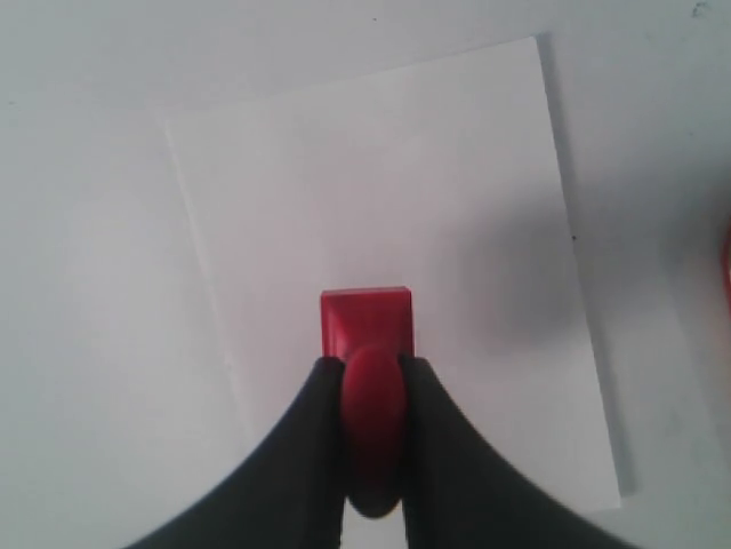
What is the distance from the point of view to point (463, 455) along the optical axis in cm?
8.0

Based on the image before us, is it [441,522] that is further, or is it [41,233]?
[41,233]

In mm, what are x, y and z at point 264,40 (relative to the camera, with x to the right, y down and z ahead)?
(-28, -58, 157)

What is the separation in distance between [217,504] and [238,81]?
0.12 meters

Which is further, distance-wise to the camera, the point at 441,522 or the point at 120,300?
the point at 120,300

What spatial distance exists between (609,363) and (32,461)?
0.17m

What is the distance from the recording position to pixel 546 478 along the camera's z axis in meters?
0.17

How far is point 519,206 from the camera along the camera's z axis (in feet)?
0.54

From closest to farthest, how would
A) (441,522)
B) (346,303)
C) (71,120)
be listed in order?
(441,522) → (346,303) → (71,120)

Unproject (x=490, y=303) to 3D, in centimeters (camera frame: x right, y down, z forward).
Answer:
(3.8, 1.6, 16.7)

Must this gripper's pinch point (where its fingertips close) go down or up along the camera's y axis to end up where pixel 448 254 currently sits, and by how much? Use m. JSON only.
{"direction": "up", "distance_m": 0.030}

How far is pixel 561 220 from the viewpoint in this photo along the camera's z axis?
0.545ft

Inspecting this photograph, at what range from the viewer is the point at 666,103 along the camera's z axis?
0.540 feet

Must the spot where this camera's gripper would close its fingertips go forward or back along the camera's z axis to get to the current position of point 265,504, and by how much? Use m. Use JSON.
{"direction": "back", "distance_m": 0.052}

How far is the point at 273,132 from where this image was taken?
0.523ft

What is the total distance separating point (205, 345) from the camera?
16.4cm

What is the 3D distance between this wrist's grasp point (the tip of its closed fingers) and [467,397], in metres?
0.06

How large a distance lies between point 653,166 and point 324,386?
123 millimetres

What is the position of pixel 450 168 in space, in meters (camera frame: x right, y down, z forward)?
(0.025, -0.023, 0.163)

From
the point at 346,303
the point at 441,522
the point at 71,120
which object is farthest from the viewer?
the point at 71,120

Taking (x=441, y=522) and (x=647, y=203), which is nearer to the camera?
(x=441, y=522)

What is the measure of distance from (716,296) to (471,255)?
0.08m

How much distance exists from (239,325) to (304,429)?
0.08m

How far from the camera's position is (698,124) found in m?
0.17

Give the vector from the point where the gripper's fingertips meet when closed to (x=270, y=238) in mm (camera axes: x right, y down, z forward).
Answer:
(-29, -35, 42)

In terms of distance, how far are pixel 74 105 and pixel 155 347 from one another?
0.07 meters

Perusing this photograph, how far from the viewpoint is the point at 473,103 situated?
16.2cm
